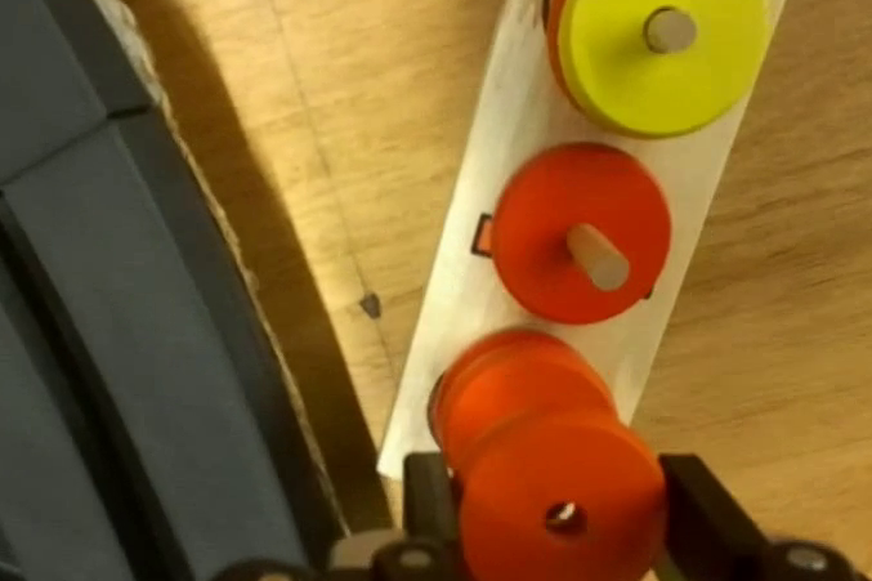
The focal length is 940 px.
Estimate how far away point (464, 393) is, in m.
0.188
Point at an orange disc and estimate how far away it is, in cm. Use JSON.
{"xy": [568, 533], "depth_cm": 16.1}
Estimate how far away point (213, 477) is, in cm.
18.5
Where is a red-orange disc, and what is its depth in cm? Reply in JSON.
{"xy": [575, 218], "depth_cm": 19.2}
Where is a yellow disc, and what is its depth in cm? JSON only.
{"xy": [665, 25], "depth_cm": 16.5}
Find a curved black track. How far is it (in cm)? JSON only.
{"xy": [111, 257], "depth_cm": 17.0}
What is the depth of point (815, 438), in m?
0.234
